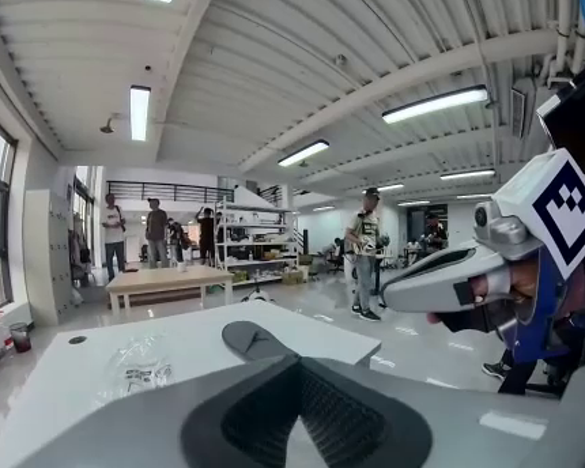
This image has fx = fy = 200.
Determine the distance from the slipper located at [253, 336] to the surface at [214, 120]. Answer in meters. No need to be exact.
approximately 3.4 meters

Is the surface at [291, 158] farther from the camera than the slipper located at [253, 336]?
yes

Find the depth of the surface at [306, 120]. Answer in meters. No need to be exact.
approximately 2.9 meters

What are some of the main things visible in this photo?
In view are tables, a dark slipper, a clear plastic bag, shelves, several people, ceiling lights and gripper devices.

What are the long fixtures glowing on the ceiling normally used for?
They are normally used for lighting up the room.

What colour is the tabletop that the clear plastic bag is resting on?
The tabletop under the plastic bag is white.

